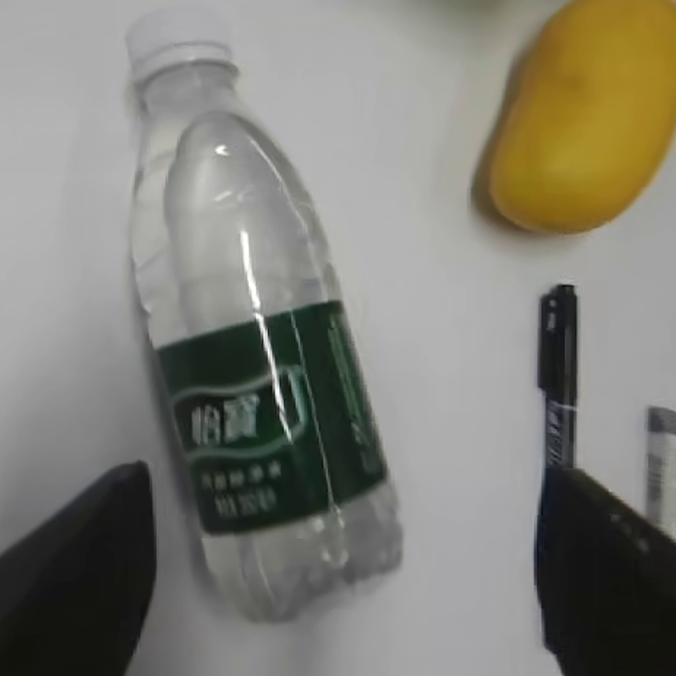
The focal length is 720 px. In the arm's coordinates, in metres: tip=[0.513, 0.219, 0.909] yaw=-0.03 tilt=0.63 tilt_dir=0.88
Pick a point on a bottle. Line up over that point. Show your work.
Bottle: at (274, 430)
Going straight down, the gripper lands at: (211, 486)
Error right in the picture ≈ 0.013 m
Error up in the picture ≈ 0.015 m
Picture right, in the arm's axes = (cos(yaw), sin(yaw)) = (cos(-0.03), sin(-0.03)) = (1.000, -0.030)
Picture up, in the arm's axes = (-sin(yaw), cos(yaw)) = (0.030, 1.000)
Move = error right × picture right + error up × picture up = 0.013 × (1.000, -0.030) + 0.015 × (0.030, 1.000) = (0.013, 0.015) m
Target = tip + move = (0.513, 0.219) + (0.013, 0.015) = (0.526, 0.234) m
Distance to move = √(0.013² + 0.015²) = 0.01985 m
Already lined up (within 0.02 m)? 0.01985 < 0.02, so yes
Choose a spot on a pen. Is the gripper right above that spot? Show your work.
Pen: at (559, 306)
Going straight down, the gripper lands at: (211, 486)
Error right in the picture ≈ 0.147 m
Error up in the picture ≈ 0.063 m
Picture right, in the arm's axes = (cos(yaw), sin(yaw)) = (cos(-0.03), sin(-0.03)) = (1.000, -0.030)
Picture up, in the arm's axes = (-sin(yaw), cos(yaw)) = (0.030, 1.000)
Move = error right × picture right + error up × picture up = 0.147 × (1.000, -0.030) + 0.063 × (0.030, 1.000) = (0.149, 0.059) m
Target = tip + move = (0.513, 0.219) + (0.149, 0.059) = (0.662, 0.278) m
Distance to move = √(0.149² + 0.059²) = 0.160 m
Lined up (within 0.02 m)? 0.160 ≥ 0.02, so no
